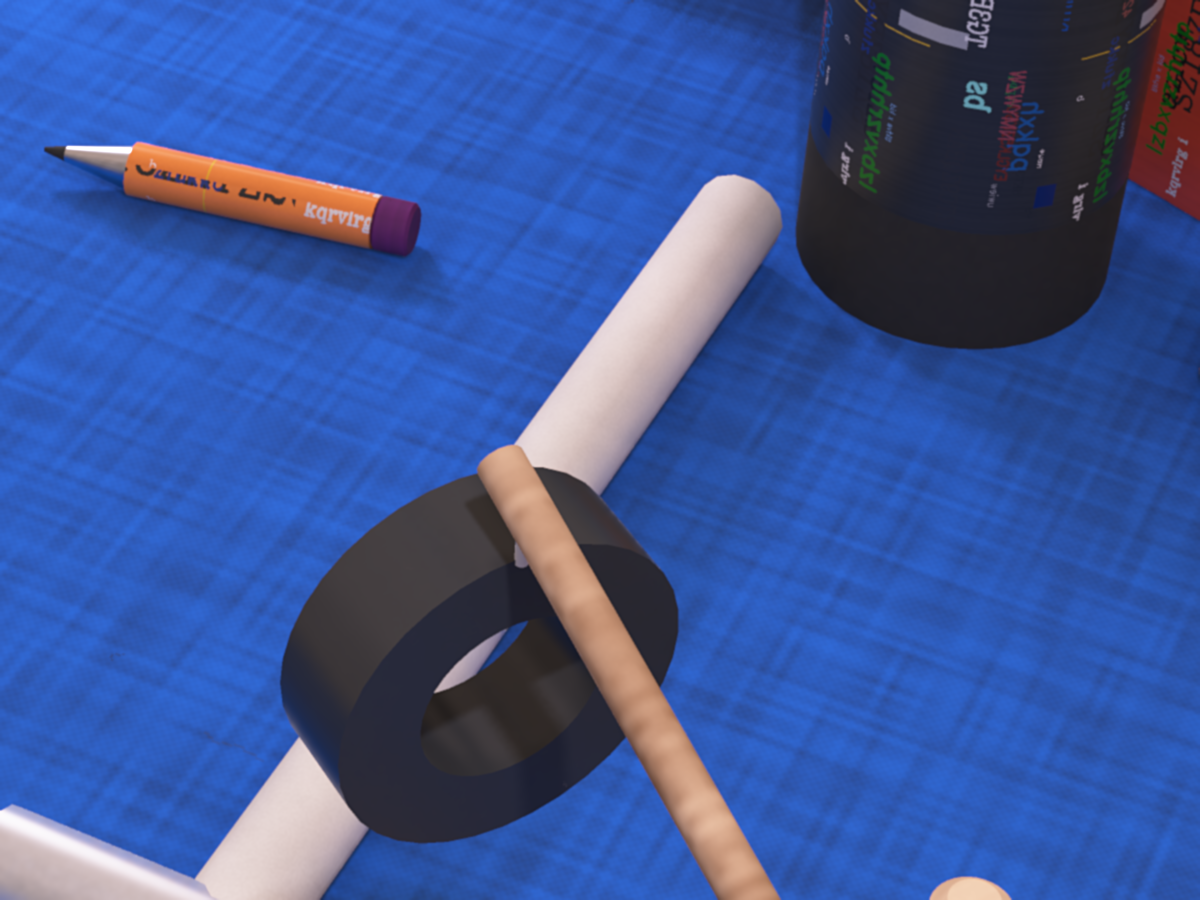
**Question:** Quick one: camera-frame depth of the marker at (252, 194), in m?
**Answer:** 0.922 meters

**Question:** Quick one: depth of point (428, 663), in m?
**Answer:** 0.498 meters

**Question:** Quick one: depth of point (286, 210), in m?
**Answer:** 0.921 meters

